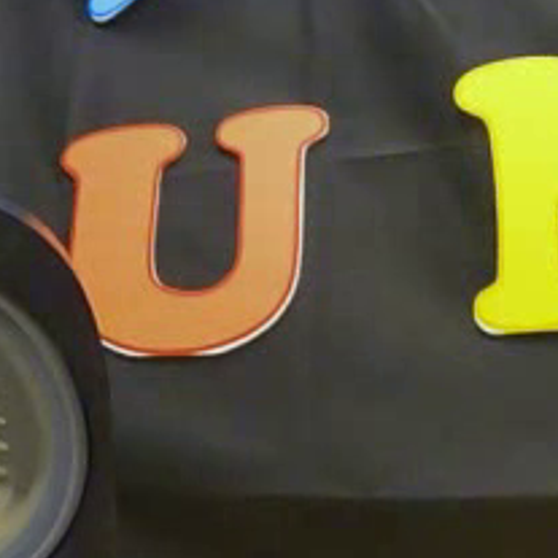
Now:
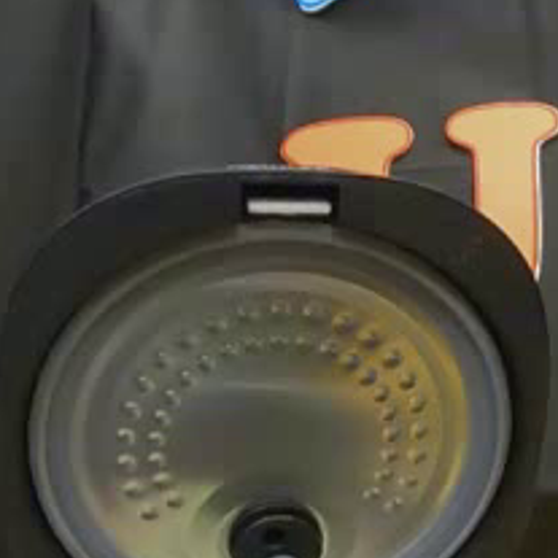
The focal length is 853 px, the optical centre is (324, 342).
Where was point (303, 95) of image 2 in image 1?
[86, 104]
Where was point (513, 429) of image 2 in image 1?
[87, 425]
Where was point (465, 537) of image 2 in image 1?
[61, 531]
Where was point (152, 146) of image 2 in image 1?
out of view
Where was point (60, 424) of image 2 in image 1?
out of view
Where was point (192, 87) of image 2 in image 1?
out of view
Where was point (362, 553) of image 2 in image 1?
out of view
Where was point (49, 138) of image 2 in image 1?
out of view
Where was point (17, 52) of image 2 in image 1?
out of view
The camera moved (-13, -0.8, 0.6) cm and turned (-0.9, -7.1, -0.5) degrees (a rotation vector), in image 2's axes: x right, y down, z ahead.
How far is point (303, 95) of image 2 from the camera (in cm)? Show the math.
In image 1: (86, 104)
Lens distortion: too large to triangulate
Estimated depth ≈ 92.8 cm
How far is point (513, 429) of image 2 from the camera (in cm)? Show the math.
In image 1: (87, 425)
Lens distortion: too large to triangulate
Estimated depth ≈ 33.7 cm
